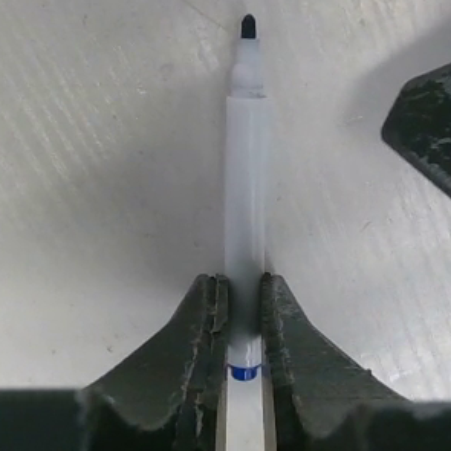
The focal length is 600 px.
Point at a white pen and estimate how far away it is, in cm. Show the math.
Position in the image: (248, 118)
Edges: (241, 379), (249, 16)
Span in pixels = sqrt((249 - 241)^2 + (379 - 16)^2) = 363 px
Actual span ≈ 9.0 cm
Distance = focal length * actual span / span in pixels = 600 * 9.0 / 363 = 14.9 cm
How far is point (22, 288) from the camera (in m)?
0.15
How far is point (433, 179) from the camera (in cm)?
10.3
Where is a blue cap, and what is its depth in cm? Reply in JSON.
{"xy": [240, 372], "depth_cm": 15.6}
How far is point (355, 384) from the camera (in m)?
0.08
